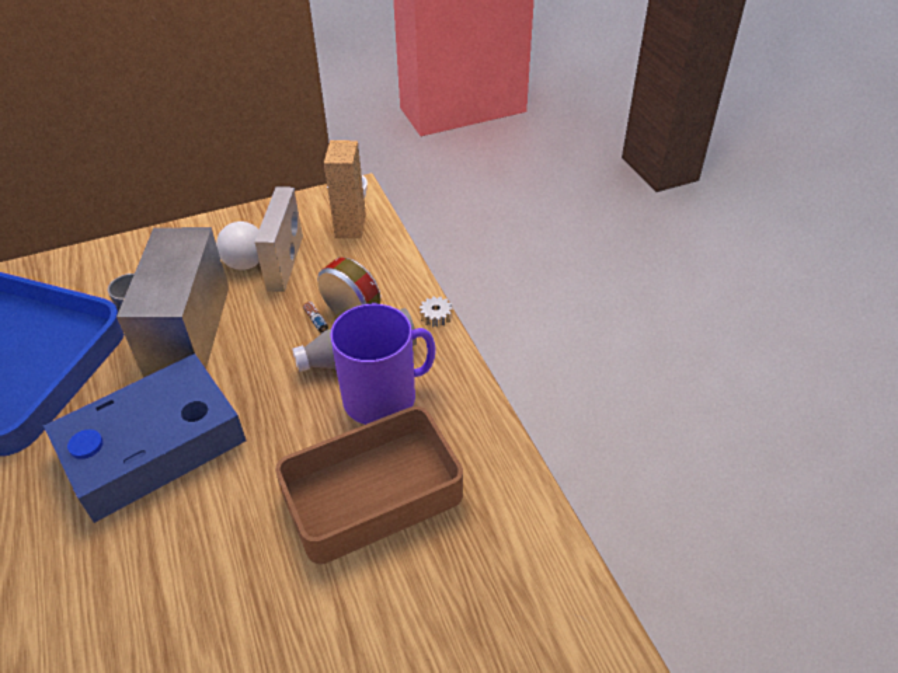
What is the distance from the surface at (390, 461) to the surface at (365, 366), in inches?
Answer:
4.6 in
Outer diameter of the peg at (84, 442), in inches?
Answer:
1.3 in
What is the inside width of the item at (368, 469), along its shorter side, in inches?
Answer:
4.0 in
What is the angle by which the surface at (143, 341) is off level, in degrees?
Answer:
90°
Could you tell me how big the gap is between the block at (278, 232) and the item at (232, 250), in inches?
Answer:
0.4 in
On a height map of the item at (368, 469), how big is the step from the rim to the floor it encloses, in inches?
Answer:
1.6 in
